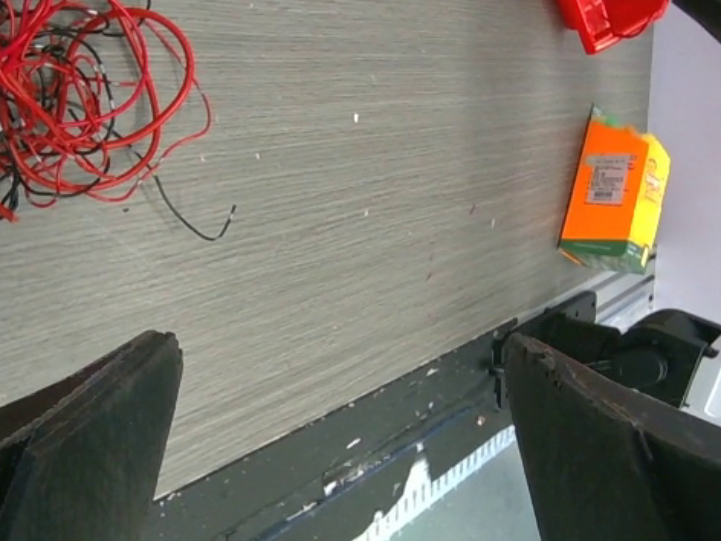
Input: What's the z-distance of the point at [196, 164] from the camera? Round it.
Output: approx. 0.30 m
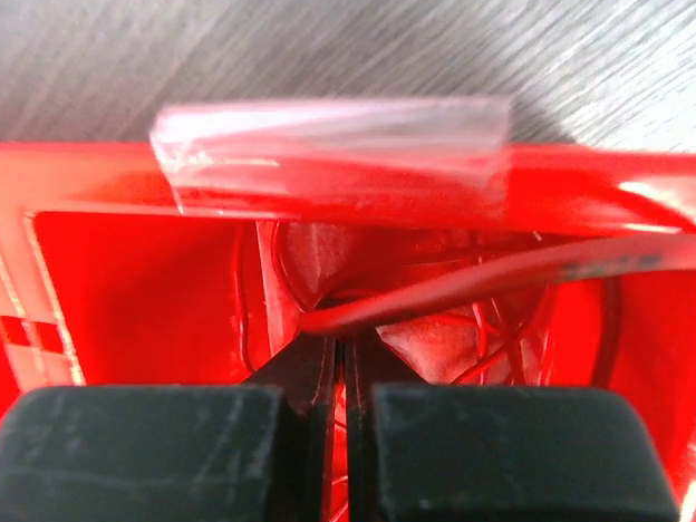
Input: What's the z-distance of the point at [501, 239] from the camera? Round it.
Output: approx. 0.13 m
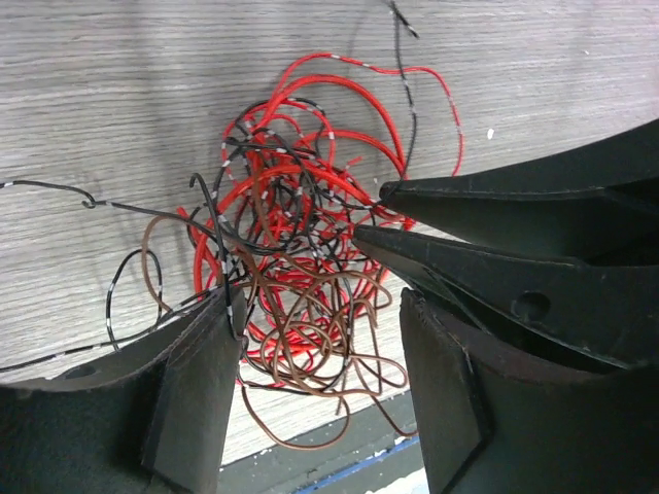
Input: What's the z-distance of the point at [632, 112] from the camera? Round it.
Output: approx. 0.29 m
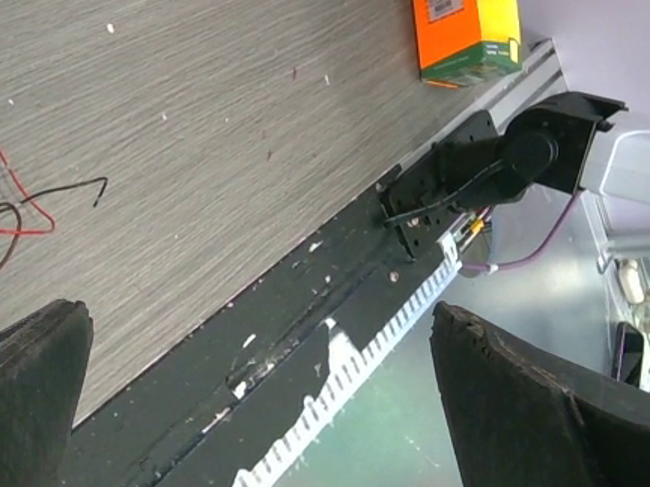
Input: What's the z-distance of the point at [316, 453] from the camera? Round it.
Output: approx. 0.44 m
